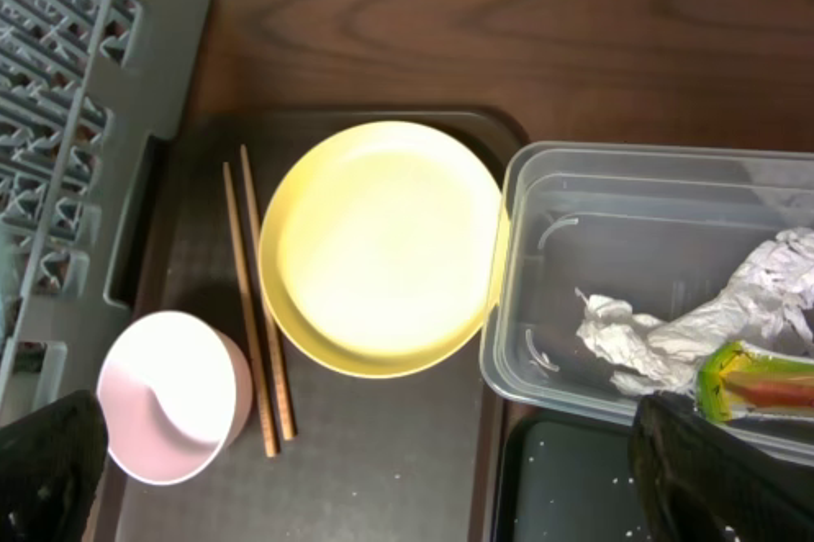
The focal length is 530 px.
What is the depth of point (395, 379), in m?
0.375
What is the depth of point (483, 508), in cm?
33.6
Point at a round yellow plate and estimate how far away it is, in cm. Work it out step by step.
Location: (377, 236)
Edge pixels: (356, 375), (396, 121)
Span in pixels = sqrt((396 - 356)^2 + (375 - 121)^2) = 257 px
True span: about 18.9 cm
Distance from the camera = focal length * true span / span in pixels = 530 * 18.9 / 257 = 39.0 cm
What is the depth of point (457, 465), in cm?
34.9
